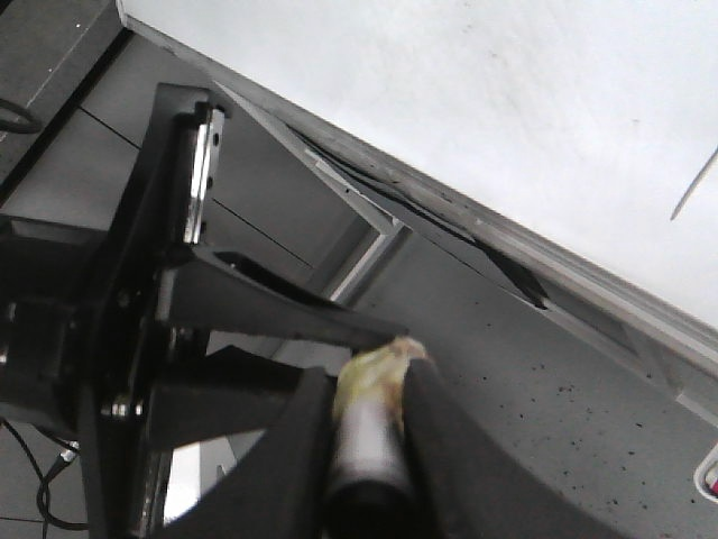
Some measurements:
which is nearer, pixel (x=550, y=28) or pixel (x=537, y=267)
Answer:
Pixel (x=550, y=28), I think.
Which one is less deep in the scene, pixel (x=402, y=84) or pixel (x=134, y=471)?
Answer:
That would be pixel (x=134, y=471).
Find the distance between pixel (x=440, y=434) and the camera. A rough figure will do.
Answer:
I'd estimate 8 centimeters.
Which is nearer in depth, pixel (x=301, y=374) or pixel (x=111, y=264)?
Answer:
That would be pixel (x=111, y=264).
